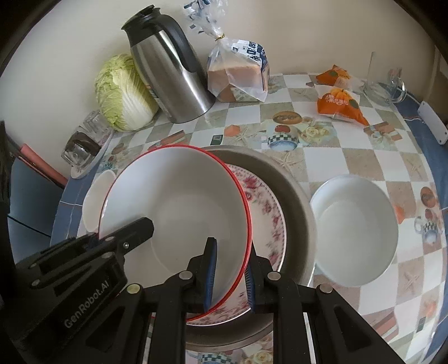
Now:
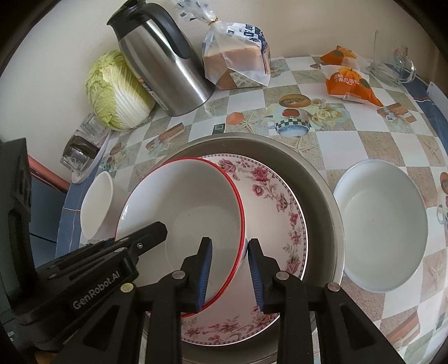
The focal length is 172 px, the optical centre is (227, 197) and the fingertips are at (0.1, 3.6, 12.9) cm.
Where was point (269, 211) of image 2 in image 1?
[256, 213]
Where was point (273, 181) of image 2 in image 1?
[261, 189]
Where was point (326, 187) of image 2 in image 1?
[304, 197]
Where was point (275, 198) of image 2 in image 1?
[262, 203]
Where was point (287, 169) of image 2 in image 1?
[273, 180]
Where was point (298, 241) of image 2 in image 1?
[278, 238]
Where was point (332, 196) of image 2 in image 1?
[309, 206]
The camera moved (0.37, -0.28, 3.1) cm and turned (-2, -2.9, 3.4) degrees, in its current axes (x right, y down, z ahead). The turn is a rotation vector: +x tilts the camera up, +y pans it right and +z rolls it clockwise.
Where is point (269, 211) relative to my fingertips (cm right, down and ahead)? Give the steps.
Match in image 1: (256, 213)
Lens distortion: small
Corrected for the turn = (256, 213) rotated by (2, 2.9, -3.4) degrees = (266, 205)
Disparity in y = 205 − 211 = -6 px, too small to triangulate
Depth ≈ 15.2 cm
Right of the camera = (x − centre x) × depth ÷ focal length = (269 − 227) × 15.2 ÷ 172 = 3.7 cm
Down from the camera = (y − centre y) × depth ÷ focal length = (211 − 197) × 15.2 ÷ 172 = 1.2 cm
From the fingertips = (right, down, depth) − fingertips = (3.7, 1.2, 15.2) − (0.1, 3.6, 12.9) = (3.6, -2.4, 2.3) cm
Is that point where the fingertips would close? no
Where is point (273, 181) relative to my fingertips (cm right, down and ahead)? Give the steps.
Match in image 1: (261, 189)
Lens distortion: small
Corrected for the turn = (261, 189) rotated by (2, 2.9, -3.4) degrees = (270, 181)
Disparity in x = 270 − 273 = -3 px, too small to triangulate
Depth ≈ 14.4 cm
Right of the camera ≈ 4.0 cm
Down from the camera ≈ -1.4 cm
From the fingertips = (right, down, depth) − fingertips = (4.0, -1.4, 14.4) − (0.1, 3.6, 12.9) = (3.9, -5.0, 1.5) cm
Is that point where the fingertips would close? no
